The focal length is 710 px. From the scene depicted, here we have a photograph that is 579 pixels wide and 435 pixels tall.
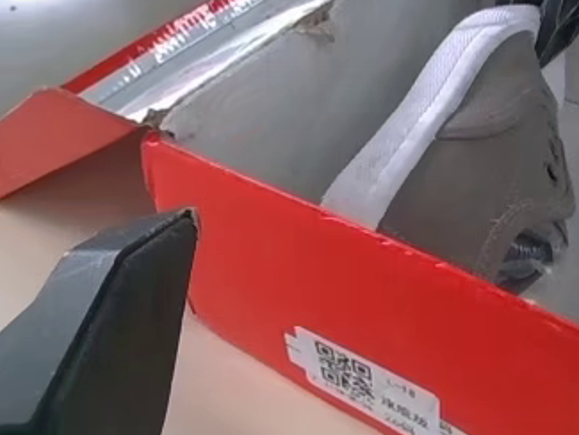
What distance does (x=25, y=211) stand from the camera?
32.0cm

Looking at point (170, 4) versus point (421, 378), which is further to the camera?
point (170, 4)

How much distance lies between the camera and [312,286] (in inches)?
7.34

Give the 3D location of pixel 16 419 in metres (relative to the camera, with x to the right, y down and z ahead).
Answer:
(-0.023, 0.018, 0.064)

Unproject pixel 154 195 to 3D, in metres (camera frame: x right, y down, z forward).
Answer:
(-0.036, -0.006, 0.199)

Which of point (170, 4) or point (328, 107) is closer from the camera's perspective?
point (328, 107)

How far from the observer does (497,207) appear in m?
0.21

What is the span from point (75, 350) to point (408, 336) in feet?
0.37

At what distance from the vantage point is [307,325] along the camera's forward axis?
20.1 cm

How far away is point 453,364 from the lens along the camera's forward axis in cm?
16.4

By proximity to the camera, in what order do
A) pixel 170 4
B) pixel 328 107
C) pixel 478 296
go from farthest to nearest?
pixel 170 4, pixel 328 107, pixel 478 296

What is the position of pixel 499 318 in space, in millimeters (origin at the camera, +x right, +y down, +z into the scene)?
(44, 21, 143)

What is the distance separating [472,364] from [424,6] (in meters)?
0.18

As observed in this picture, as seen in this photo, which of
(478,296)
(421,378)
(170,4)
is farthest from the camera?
(170,4)

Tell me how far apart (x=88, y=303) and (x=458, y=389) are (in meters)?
0.12

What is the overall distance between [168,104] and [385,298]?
8.9 cm

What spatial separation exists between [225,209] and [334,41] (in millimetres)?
92

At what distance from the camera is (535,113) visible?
0.707 ft

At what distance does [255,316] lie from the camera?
22.0 cm

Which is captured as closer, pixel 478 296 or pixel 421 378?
pixel 478 296

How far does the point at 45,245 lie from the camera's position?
30.3 centimetres

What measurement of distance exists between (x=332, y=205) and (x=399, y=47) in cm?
11.6

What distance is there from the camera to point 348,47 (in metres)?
0.26
